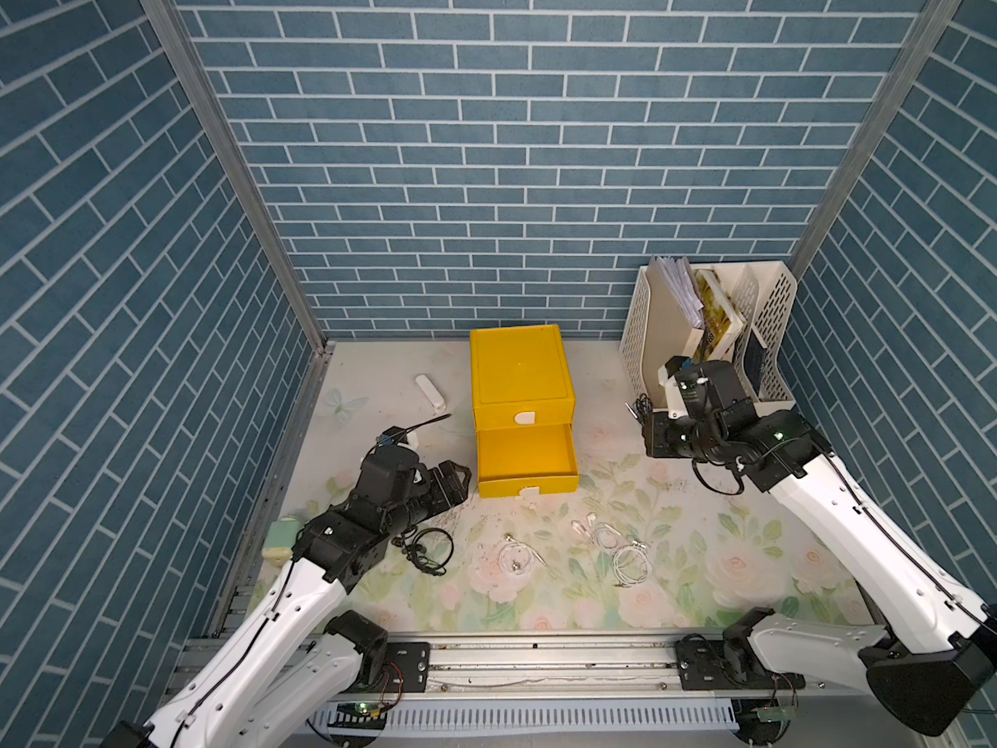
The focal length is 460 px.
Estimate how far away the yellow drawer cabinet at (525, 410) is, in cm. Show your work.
Edge pixels: (519, 327), (531, 494)
Physical span ≈ 33.2 cm
Span in pixels = √((531 − 519)² + (494 − 327)²) = 167 px
Distance = focal length × physical span ÷ span in pixels = 460 × 33.2 ÷ 167 = 91.4 cm
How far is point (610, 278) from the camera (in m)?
1.118
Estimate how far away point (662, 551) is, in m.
0.880
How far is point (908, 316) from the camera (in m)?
0.782
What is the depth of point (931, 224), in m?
0.738
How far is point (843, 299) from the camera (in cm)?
94.2
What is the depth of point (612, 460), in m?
1.005
